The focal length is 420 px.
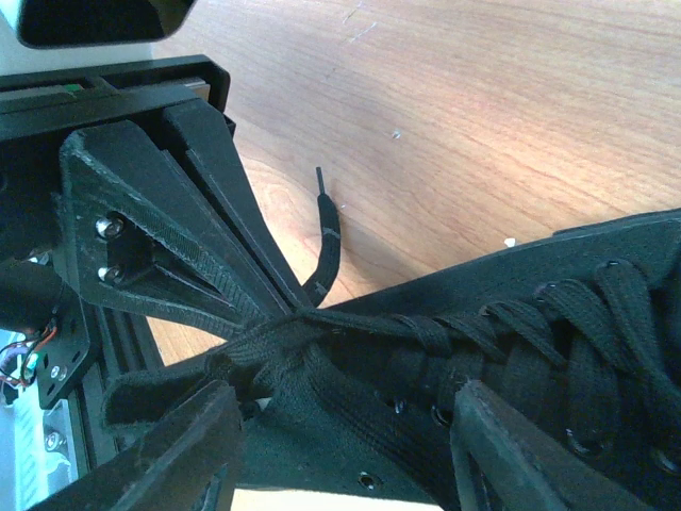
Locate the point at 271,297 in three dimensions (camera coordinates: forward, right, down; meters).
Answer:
(0.120, -0.020, 0.012)

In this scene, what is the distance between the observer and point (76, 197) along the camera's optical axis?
0.365 ft

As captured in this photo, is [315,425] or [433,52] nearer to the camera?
[315,425]

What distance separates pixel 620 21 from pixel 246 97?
0.857 feet

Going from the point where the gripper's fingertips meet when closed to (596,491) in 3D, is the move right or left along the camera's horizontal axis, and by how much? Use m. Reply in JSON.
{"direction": "right", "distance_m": 0.032}

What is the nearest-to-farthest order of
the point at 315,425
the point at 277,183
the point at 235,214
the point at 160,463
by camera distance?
the point at 160,463 → the point at 315,425 → the point at 235,214 → the point at 277,183

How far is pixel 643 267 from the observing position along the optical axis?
11.6cm

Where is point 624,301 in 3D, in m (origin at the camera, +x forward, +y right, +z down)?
(0.109, 0.075, 0.012)

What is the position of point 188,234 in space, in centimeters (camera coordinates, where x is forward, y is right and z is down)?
(11.2, -4.1, -0.5)

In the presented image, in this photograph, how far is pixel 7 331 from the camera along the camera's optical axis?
1.245 feet

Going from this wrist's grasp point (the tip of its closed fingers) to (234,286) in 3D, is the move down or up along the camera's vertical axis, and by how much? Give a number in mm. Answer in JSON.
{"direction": "up", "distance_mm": 25}

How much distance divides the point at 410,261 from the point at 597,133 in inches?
3.73

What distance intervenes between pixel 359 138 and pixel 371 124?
12 millimetres

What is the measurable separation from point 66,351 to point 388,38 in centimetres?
34.0

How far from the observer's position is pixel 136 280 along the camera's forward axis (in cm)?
14.0

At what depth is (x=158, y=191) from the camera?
11.1 cm

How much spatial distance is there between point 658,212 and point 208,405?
153 mm

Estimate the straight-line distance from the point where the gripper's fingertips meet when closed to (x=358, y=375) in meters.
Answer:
0.019

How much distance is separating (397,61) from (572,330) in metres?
0.204

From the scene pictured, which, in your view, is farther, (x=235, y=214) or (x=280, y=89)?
(x=280, y=89)

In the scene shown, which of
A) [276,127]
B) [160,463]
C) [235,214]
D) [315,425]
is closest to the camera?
[160,463]

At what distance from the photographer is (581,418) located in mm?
96

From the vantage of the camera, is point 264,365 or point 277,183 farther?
point 277,183

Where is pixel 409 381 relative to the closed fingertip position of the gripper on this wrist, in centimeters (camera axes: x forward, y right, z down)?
(1.8, 1.7, 0.1)

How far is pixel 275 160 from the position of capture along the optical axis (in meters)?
0.289

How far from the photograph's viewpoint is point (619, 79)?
174mm

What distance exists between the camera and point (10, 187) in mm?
104
